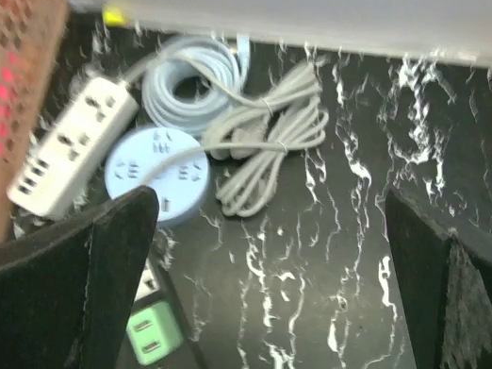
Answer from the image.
Were this image turned on its side counterclockwise, would the green plug at column 155, row 333 be shown below or above the socket at column 52, row 177?
Answer:
above
Taking x as the pixel column, increasing rightward, which object would argmin over x return: the green plug at column 155, row 333 or the socket at column 52, row 177?
Answer:
the socket
